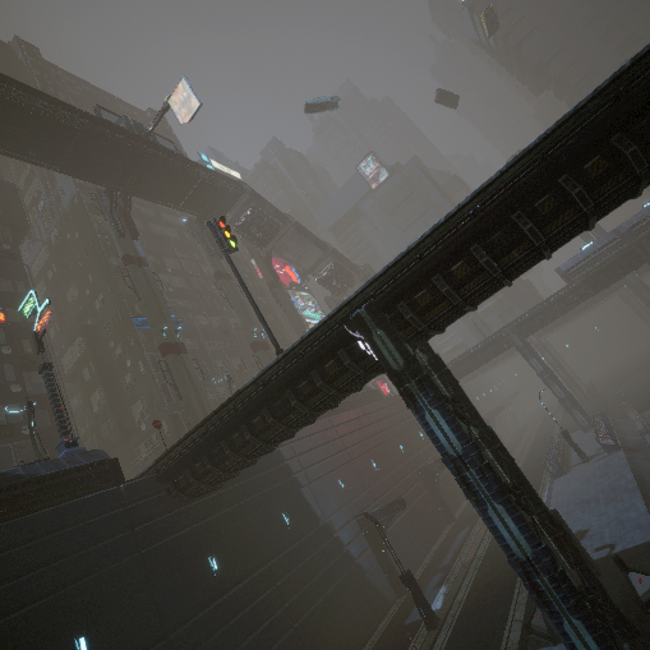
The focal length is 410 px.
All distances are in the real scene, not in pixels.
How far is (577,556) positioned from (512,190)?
1121 cm

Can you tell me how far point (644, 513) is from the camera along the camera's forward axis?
19549mm

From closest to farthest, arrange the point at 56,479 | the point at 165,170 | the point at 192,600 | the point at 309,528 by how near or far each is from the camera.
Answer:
the point at 56,479
the point at 192,600
the point at 309,528
the point at 165,170

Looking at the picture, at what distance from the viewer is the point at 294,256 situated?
53.7 m

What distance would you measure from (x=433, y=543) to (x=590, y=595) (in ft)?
77.5

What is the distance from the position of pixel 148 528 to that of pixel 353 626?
12.8m

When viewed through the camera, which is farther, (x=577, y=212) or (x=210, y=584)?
(x=210, y=584)

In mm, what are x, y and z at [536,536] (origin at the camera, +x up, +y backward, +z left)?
(-5701, -11671, -5667)

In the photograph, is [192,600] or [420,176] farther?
[420,176]

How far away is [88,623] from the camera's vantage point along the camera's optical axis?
13.8 metres

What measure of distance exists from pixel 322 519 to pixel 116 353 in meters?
24.4

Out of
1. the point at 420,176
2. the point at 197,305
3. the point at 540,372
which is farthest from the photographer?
the point at 420,176

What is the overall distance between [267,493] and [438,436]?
1380cm

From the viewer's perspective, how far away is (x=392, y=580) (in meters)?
26.3

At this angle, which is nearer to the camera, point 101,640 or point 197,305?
point 101,640

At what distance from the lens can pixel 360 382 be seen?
1546cm

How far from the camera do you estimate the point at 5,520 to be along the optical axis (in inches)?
546

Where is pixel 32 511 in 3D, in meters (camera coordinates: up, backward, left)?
(-6.92, -14.61, 10.91)

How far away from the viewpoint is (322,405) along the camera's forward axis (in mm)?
15389

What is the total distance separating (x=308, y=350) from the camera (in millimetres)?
14634

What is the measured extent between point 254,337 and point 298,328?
9060 millimetres

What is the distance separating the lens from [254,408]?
15859 millimetres

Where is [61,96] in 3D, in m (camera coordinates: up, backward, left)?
(32.03, -53.65, 36.86)
